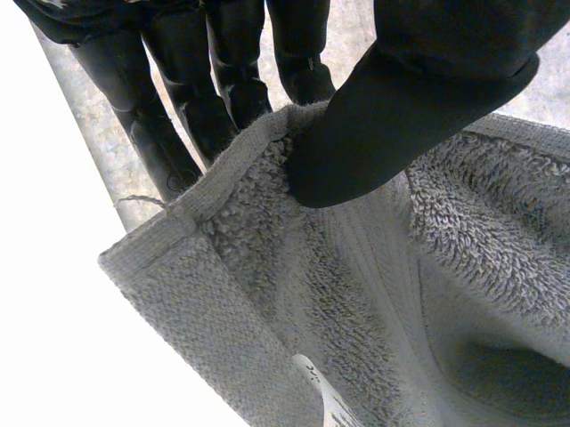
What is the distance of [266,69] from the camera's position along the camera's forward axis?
64.3 cm

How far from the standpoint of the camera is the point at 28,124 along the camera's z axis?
60.2 centimetres

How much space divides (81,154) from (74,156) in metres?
0.012

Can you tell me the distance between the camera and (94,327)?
631 millimetres

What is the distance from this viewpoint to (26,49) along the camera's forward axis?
601 mm

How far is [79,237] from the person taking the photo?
25.07 inches

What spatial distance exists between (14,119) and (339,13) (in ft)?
1.955

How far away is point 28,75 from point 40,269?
1.116ft

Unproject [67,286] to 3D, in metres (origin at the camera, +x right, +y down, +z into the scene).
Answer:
(-0.389, 0.124, 0.617)

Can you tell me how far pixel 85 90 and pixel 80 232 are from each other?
26.2 cm

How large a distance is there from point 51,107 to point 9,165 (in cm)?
12.4

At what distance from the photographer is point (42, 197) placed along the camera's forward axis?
610 mm

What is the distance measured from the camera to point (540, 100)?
678mm

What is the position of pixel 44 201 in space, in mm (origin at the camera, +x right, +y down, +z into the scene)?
(-426, -26, 610)

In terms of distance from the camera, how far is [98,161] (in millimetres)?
663

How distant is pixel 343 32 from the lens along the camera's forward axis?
0.636 meters

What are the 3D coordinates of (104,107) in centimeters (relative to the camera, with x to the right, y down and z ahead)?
(-33.6, -20.3, 64.4)

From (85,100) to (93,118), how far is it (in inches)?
1.33
